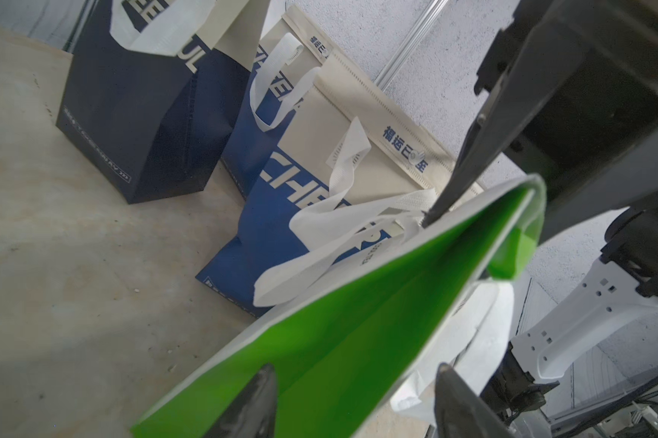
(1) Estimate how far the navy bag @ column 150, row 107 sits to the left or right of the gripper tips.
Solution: 17.7 cm left to line up with the navy bag @ column 150, row 107.
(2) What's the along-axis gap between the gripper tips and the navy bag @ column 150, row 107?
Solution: 18.4 cm or so.
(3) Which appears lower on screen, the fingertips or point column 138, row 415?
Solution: In the camera image, point column 138, row 415 appears lower than the fingertips.
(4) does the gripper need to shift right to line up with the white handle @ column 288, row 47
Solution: No
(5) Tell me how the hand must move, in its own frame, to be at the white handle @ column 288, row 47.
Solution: In the end effector's own frame, reaching the white handle @ column 288, row 47 takes a move of 8.7 cm left, 13.9 cm up and 37.2 cm forward.
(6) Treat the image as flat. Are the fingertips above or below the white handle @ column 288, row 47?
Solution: The fingertips appear below the white handle @ column 288, row 47 in the image.
